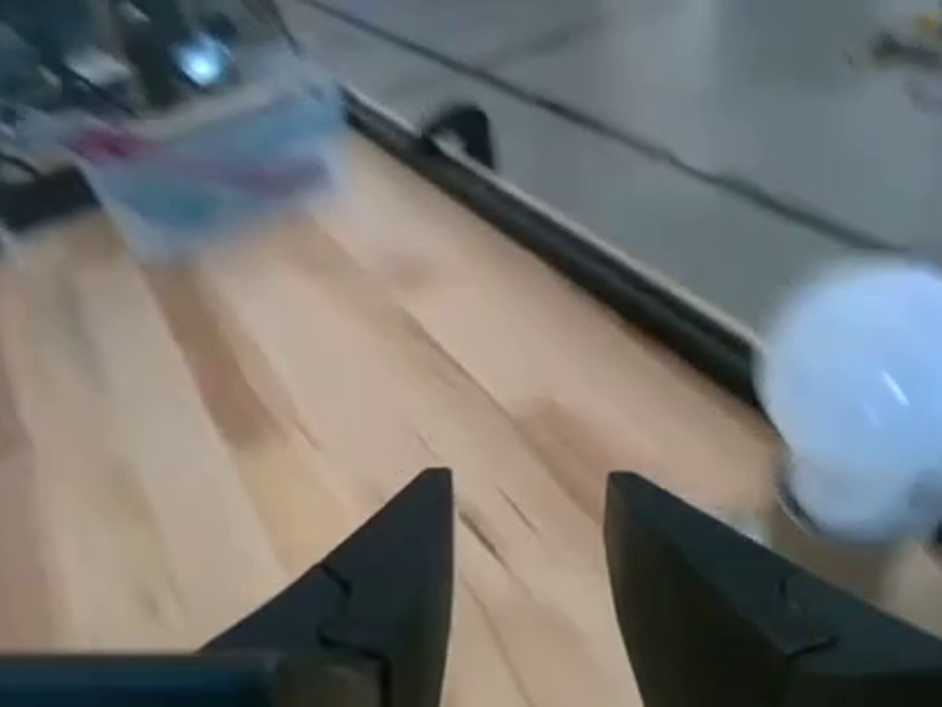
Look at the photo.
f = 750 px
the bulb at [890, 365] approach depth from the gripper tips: 7 centimeters
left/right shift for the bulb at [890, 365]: 9 centimeters right
